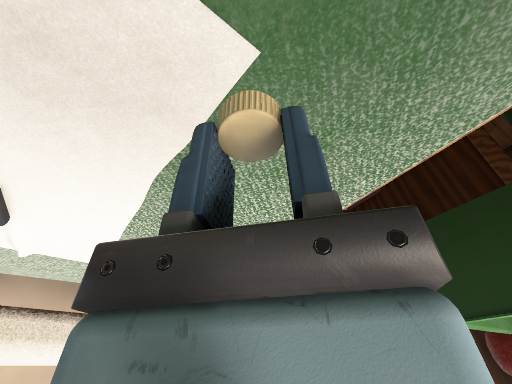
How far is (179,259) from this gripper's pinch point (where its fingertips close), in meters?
0.078

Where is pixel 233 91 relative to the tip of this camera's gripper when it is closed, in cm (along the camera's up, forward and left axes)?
(8.6, 14.4, 2.4)

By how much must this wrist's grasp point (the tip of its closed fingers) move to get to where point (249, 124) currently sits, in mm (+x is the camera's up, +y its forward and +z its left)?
(5, -20, 2)

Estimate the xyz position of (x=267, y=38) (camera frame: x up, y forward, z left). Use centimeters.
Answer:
(14.4, 23.0, -1.1)

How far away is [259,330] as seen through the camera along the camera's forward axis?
5.3 cm

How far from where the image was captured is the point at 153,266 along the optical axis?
69mm

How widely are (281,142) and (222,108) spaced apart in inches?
1.26

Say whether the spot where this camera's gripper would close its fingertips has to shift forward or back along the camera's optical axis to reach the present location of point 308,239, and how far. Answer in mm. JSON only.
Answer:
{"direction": "back", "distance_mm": 65}

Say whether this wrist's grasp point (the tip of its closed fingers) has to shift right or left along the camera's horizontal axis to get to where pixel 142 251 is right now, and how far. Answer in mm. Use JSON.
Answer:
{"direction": "left", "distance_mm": 33}

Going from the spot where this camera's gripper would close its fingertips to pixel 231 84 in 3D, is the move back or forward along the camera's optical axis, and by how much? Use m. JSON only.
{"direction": "forward", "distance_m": 0.136}

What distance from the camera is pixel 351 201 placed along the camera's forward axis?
1.483 feet

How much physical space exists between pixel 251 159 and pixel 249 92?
0.105ft

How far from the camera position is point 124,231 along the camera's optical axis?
528 mm

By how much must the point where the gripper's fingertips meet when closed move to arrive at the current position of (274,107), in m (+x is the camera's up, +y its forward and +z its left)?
(0.014, -0.016, -0.009)

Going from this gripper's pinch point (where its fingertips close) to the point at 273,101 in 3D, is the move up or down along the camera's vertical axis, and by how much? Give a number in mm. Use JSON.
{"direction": "up", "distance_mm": 17}

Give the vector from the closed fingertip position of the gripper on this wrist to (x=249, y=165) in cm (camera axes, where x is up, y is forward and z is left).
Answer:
(1.5, 24.0, 0.9)

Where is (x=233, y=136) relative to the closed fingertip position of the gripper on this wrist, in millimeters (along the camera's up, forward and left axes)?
(1, -15, 10)

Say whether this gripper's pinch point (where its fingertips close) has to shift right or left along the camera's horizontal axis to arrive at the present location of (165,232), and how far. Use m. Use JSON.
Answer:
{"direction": "left", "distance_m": 0.029}

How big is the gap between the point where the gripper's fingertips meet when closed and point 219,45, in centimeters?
15.9

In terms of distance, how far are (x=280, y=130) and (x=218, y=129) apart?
0.028 meters
